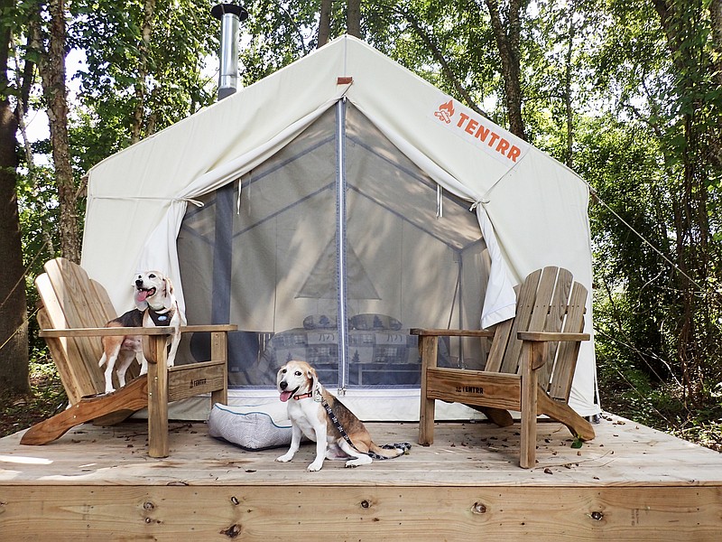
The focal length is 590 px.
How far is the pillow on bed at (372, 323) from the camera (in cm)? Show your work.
Edges: (348, 323), (402, 323)
Actual span ≈ 33.4 cm
Span in pixels = 402 - 348 = 54 px
Depth = focal length × actual span / span in pixels = 590 × 33.4 / 54 = 364.9 cm
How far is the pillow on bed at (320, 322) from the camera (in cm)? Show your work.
Edges: (302, 322), (336, 321)
Actual span ≈ 20.8 cm
Span in pixels = √((336 - 302)² + (322 - 321)²) = 34 px
Depth = focal length × actual span / span in pixels = 590 × 20.8 / 34 = 360.9 cm
